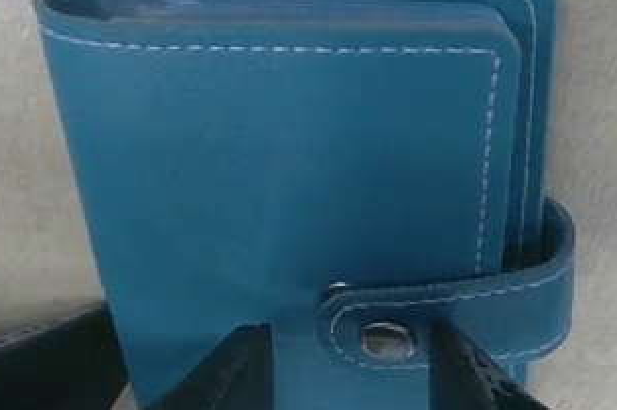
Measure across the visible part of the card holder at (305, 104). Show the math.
Real size ≈ 8.1 cm
Edges: (90, 233), (571, 233)
Apparent size = 571 - 90 = 481 px
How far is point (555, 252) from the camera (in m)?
0.15
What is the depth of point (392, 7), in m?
0.13
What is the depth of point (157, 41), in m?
0.13
